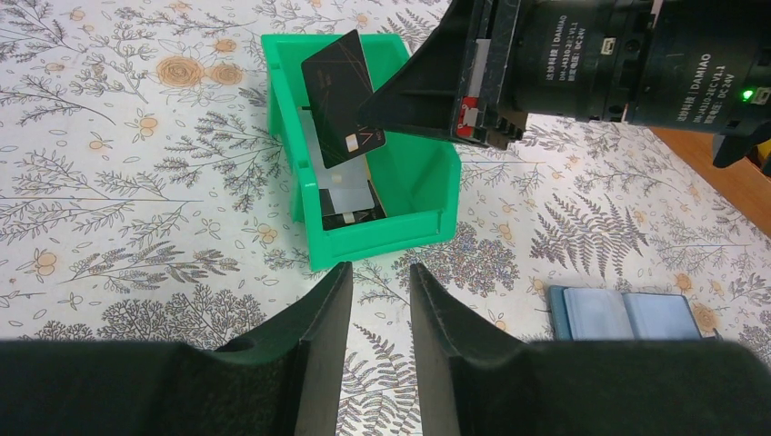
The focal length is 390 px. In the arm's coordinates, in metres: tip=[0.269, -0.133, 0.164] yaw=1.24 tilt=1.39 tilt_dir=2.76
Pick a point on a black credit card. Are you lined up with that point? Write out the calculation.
Black credit card: pixel (335, 73)
Going straight down, the gripper lands at: (327, 351)
Error right in the image ~ -0.021 m, after correcting for the viewing angle (in raw pixels, the point is right of the landing spot)
Error up in the image ~ 0.171 m
Image right, in the arm's axes = (cos(yaw), sin(yaw)) = (cos(1.24), sin(1.24)) = (0.325, 0.946)
Image up, in the arm's axes = (-sin(yaw), cos(yaw)) = (-0.946, 0.325)
Move = error right * image right + error up * image up = -0.021 * (0.325, 0.946) + 0.171 * (-0.946, 0.325) = (-0.169, 0.036) m
New position = tip + move = (0.269, -0.133) + (-0.169, 0.036) = (0.100, -0.097) m
Length of the move = sqrt((-0.169)**2 + 0.036**2) = 0.173 m
Lined up (within 0.02 m)? 0.173 >= 0.02, so no
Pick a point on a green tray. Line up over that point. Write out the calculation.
Green tray: pixel (415, 163)
Going straight down, the gripper lands at: (327, 351)
Error right in the image ~ 0.059 m
Error up in the image ~ 0.152 m
Image right, in the arm's axes = (cos(yaw), sin(yaw)) = (cos(1.24), sin(1.24)) = (0.325, 0.946)
Image up, in the arm's axes = (-sin(yaw), cos(yaw)) = (-0.946, 0.325)
Move = error right * image right + error up * image up = 0.059 * (0.325, 0.946) + 0.152 * (-0.946, 0.325) = (-0.125, 0.105) m
New position = tip + move = (0.269, -0.133) + (-0.125, 0.105) = (0.144, -0.028) m
Length of the move = sqrt((-0.125)**2 + 0.105**2) = 0.163 m
Lined up to begin with (within 0.02 m)? 0.163 >= 0.02, so no
